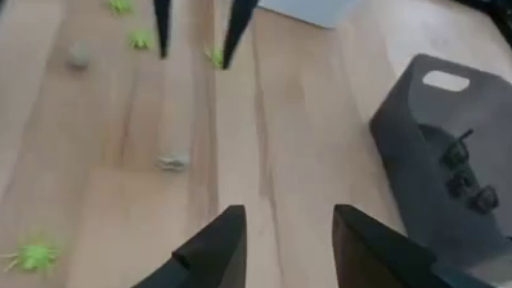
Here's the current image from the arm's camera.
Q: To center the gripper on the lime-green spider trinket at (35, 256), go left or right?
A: left
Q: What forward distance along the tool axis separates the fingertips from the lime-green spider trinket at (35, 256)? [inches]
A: 4.3 inches
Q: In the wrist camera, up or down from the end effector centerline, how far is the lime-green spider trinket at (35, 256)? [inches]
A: down: 3.5 inches
